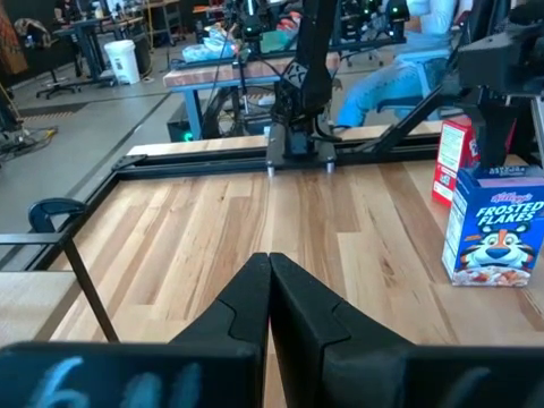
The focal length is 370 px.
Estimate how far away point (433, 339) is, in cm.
34.5
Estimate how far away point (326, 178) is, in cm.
64.3
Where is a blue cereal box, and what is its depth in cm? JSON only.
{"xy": [503, 200], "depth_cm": 33.7}
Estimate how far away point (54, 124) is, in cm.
462.7
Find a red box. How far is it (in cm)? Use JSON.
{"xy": [458, 154], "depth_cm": 47.3}
